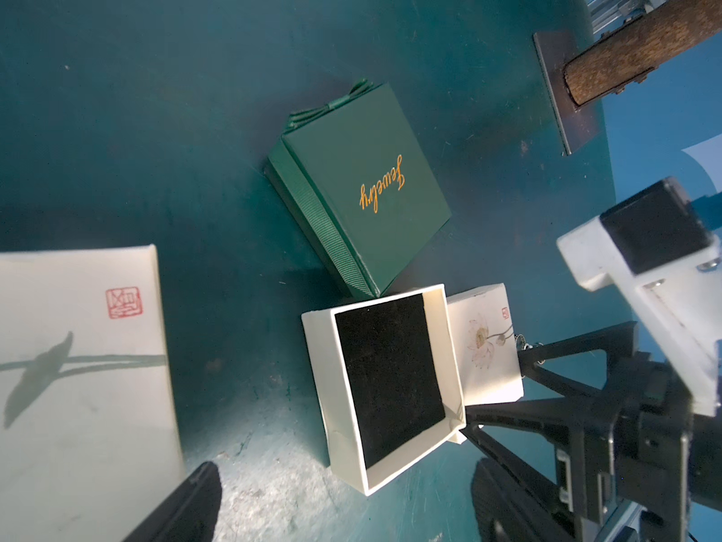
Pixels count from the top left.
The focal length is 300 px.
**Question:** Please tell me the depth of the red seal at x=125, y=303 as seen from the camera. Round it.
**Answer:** 9 cm

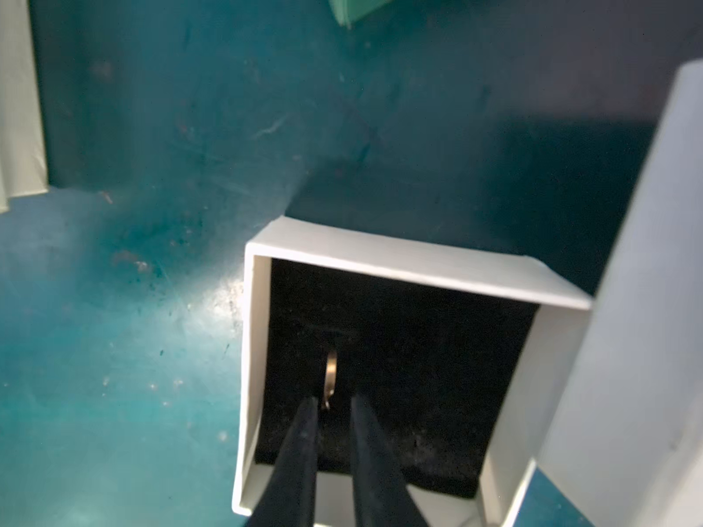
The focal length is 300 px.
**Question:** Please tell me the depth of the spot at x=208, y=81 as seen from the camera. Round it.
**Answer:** 9 cm

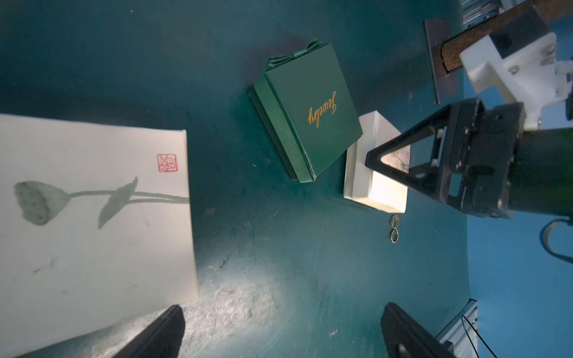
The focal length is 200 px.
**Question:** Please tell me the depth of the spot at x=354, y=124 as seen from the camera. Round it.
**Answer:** 19 cm

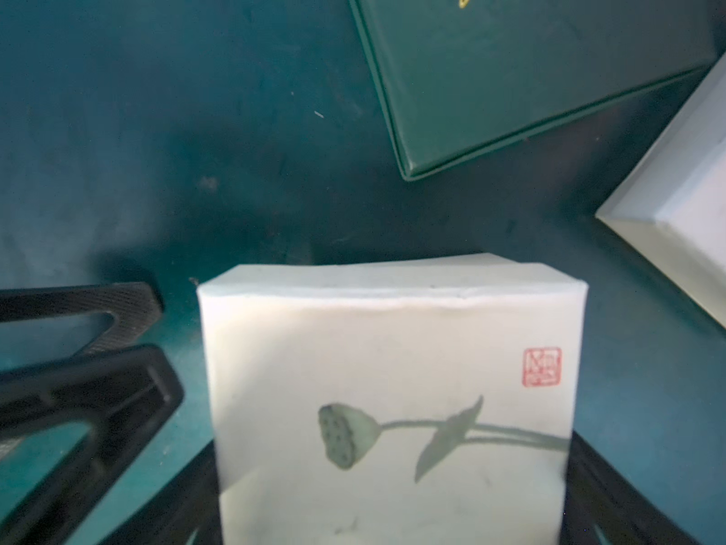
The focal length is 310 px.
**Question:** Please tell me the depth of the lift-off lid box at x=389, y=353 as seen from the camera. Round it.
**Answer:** 7 cm

